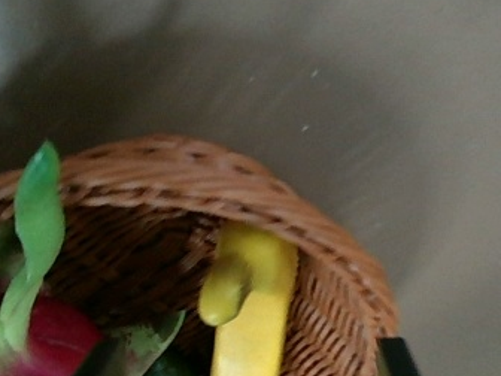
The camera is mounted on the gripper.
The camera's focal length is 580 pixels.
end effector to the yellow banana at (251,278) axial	66 mm
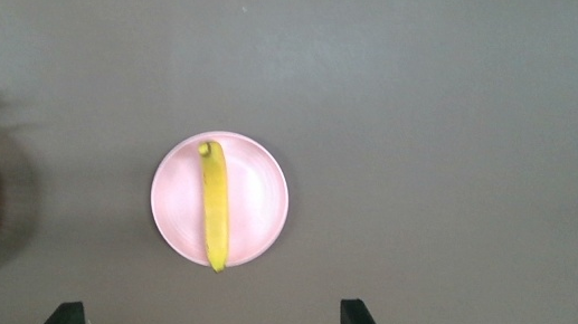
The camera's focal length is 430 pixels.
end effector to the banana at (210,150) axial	434 mm
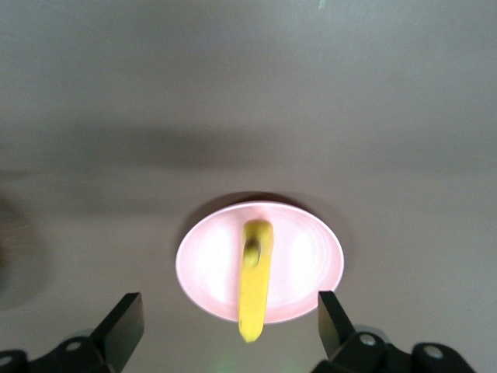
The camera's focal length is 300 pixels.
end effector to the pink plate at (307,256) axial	194 mm
